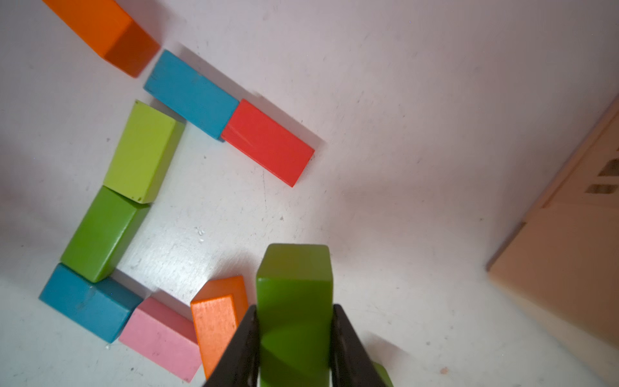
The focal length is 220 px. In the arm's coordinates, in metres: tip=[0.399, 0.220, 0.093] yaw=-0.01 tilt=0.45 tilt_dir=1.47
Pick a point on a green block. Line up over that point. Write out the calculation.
Green block: at (294, 284)
Going straight down, the gripper lands at: (300, 316)
Gap right in the picture ≈ -0.003 m
Gap up in the picture ≈ 0.019 m
Picture right, in the arm's axes = (cos(yaw), sin(yaw)) = (cos(-0.01), sin(-0.01)) = (1.000, -0.010)
Picture up, in the arm's axes = (-sin(yaw), cos(yaw)) = (0.010, 1.000)
Move = gap right * picture right + gap up * picture up = -0.003 * (1.000, -0.010) + 0.019 * (0.010, 1.000) = (-0.003, 0.019) m
Target = tip + move = (0.399, 0.220) + (-0.003, 0.019) = (0.396, 0.239) m
Distance to move = sqrt((-0.003)^2 + 0.019^2) = 0.019 m
Lined up to begin with (within 0.02 m)? 0.019 < 0.02, so yes
